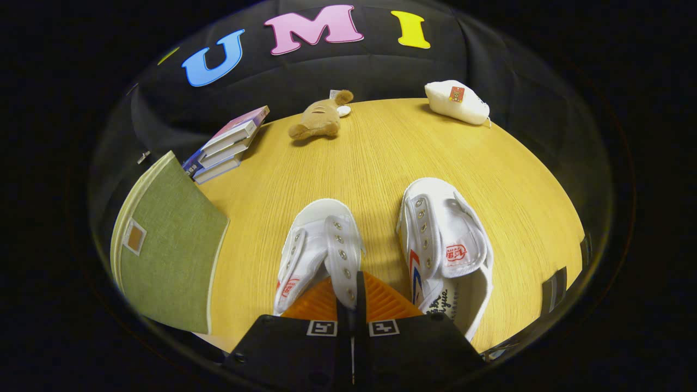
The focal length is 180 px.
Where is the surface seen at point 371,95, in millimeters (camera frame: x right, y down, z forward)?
(70, -492, 588)

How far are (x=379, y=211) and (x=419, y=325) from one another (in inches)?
7.06

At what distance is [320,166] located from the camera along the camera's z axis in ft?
1.058

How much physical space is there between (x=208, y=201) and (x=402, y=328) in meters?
0.310

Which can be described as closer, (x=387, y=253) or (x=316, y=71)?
(x=387, y=253)

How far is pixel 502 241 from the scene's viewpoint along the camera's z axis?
16.4 centimetres

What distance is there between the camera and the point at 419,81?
0.527 m

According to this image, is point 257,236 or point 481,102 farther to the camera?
point 481,102

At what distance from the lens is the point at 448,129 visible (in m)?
0.352

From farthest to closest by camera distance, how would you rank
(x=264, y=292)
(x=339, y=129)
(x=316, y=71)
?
(x=316, y=71) > (x=339, y=129) > (x=264, y=292)

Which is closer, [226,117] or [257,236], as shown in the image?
[257,236]

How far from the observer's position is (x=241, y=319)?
0.490ft

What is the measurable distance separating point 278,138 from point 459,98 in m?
0.500

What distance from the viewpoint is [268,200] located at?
28.7cm

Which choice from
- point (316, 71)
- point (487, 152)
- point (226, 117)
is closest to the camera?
point (487, 152)

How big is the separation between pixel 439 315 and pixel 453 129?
0.441 metres

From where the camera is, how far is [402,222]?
19.1 centimetres

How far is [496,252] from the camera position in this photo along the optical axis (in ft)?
0.515

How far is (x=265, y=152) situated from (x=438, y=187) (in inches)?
16.62

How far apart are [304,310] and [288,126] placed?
0.596 meters

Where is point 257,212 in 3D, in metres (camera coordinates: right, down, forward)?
(-0.163, 0.017, 0.272)

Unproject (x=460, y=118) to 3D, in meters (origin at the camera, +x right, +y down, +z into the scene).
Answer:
(0.280, -0.253, 0.356)

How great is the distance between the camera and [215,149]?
344 millimetres
